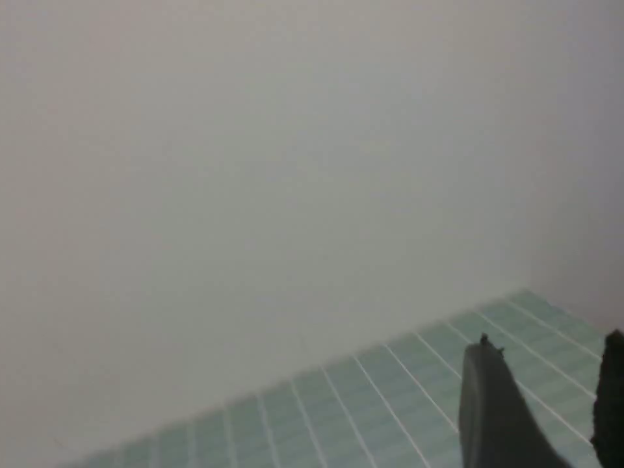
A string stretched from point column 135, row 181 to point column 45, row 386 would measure ten inches.
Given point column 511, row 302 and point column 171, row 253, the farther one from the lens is point column 511, row 302.
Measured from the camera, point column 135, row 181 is twenty-three inches away.
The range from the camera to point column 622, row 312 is thirty-two inches.
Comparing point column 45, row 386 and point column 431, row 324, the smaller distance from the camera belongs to point column 45, row 386.
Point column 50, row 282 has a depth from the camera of twenty-four inches.
